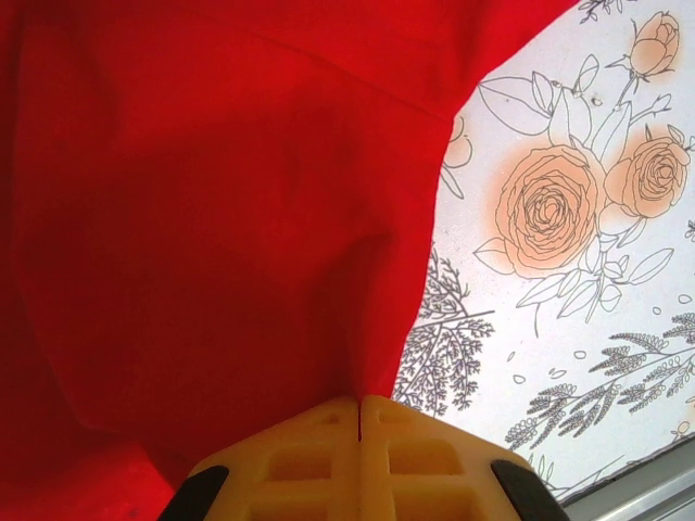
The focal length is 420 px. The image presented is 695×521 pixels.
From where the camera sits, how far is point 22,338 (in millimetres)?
96

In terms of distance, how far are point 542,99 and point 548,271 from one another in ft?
0.171

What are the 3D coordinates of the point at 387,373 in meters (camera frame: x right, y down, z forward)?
(0.010, 0.031, 0.117)

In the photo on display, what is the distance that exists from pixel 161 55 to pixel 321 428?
3.20 inches

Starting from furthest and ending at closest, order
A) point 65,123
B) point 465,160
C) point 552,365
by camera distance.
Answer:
point 552,365, point 465,160, point 65,123

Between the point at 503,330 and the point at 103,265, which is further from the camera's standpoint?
the point at 503,330

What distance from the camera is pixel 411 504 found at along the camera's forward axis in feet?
0.191

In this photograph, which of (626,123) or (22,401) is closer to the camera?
(22,401)

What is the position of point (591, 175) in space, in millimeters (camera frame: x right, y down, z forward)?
(74, -27, 130)

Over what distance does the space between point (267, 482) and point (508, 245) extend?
96 mm

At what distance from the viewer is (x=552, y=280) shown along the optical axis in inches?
5.31

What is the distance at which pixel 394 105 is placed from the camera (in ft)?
0.345

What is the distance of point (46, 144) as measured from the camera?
8.7 centimetres

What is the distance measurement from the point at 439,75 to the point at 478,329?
0.244 ft

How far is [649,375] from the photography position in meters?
0.158

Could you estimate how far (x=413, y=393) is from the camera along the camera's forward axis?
0.425ft

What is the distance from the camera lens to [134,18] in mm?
85

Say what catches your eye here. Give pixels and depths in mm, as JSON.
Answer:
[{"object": "red cloth", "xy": [218, 217], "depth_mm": 99}]
